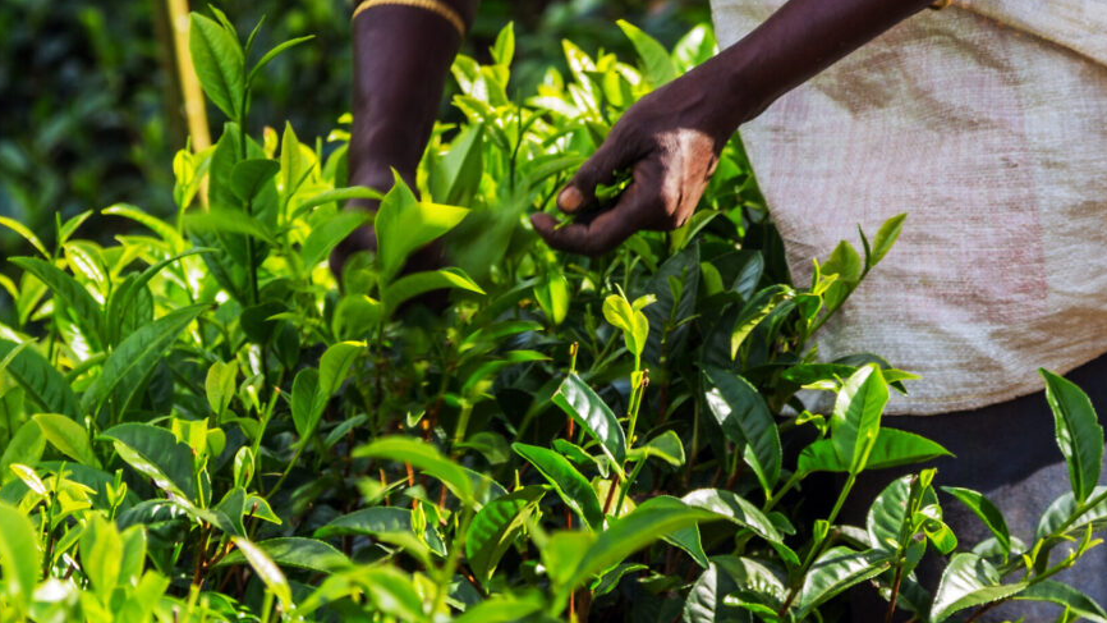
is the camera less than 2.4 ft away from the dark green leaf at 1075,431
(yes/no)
No
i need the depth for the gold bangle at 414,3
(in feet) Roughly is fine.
Approx. 5 ft
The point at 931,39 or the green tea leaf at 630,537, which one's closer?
The green tea leaf at 630,537
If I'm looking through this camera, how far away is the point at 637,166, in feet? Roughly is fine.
Approx. 4 ft
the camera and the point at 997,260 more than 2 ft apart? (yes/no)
Yes
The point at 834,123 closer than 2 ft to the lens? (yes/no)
No
